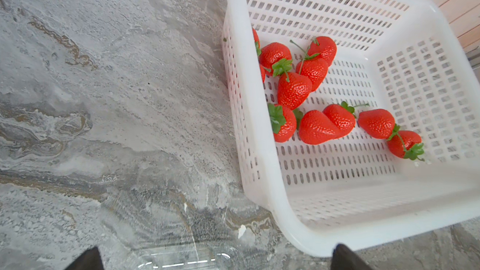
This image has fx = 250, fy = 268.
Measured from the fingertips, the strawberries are 22 cm away.
